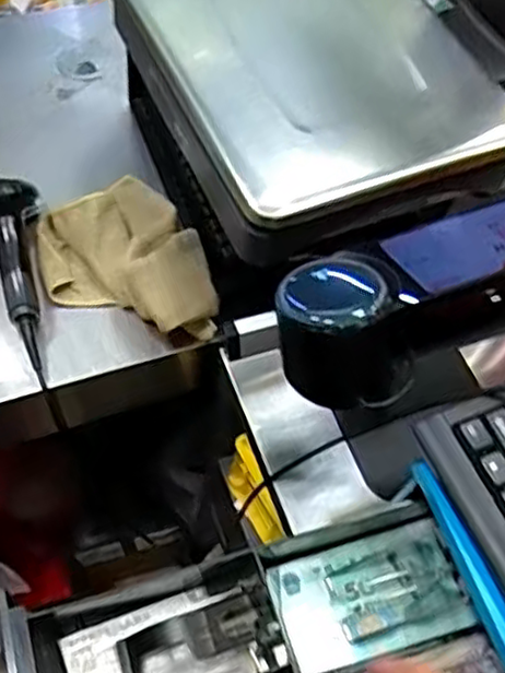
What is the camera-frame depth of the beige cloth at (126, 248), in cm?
68.1
